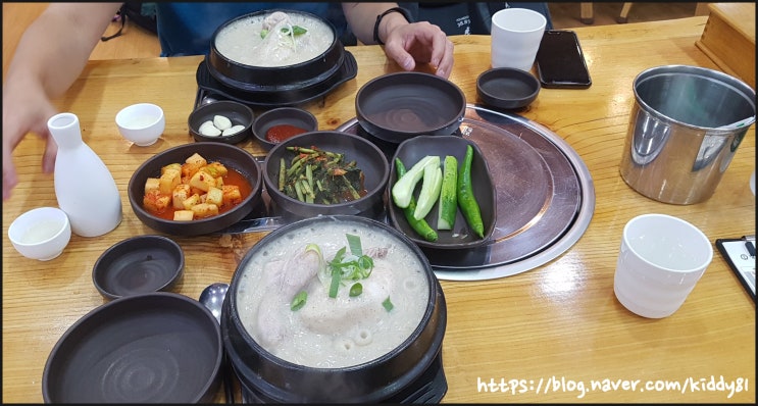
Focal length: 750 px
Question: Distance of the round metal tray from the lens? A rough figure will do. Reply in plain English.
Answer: I'd estimate 85 cm.

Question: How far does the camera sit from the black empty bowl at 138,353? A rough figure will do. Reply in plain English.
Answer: Depth: 65 cm.

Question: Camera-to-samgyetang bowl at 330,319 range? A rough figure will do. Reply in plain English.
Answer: 62 cm or so.

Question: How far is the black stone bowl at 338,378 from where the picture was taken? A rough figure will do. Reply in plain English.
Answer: About 58 cm from the camera.

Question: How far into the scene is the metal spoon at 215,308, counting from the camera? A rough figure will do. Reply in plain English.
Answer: Maybe 71 cm.

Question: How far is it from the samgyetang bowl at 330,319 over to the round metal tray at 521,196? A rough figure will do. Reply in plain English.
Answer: ~33 cm

